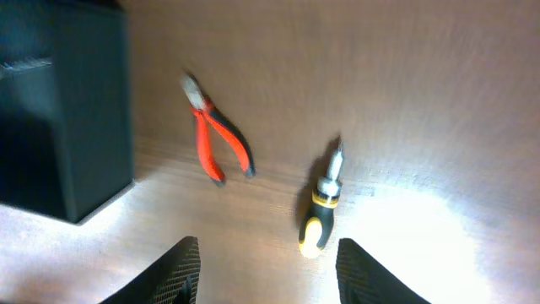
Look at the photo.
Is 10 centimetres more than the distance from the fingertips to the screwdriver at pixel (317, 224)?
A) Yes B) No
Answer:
B) No
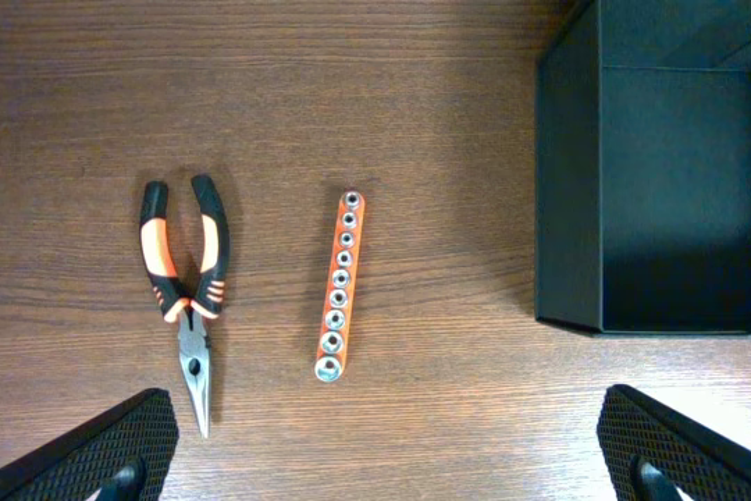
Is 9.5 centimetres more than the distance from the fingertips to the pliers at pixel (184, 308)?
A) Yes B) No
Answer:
B) No
